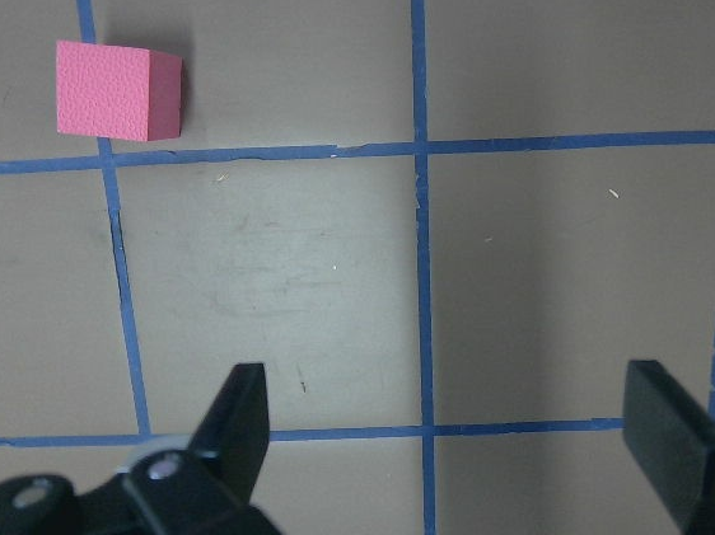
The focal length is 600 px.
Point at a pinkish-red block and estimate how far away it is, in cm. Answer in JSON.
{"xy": [117, 88], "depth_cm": 38.3}
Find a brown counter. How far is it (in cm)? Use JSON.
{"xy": [570, 294], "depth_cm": 47.7}
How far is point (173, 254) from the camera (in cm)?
47.0
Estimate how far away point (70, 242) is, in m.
0.468
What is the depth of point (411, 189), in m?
0.458
